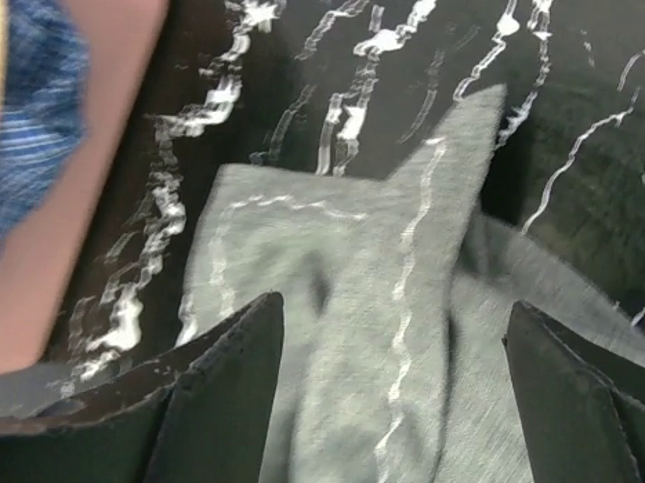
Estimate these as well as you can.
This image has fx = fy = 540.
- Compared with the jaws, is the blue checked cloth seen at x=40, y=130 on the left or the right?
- Looks like left.
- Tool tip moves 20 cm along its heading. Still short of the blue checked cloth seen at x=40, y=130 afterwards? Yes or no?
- No
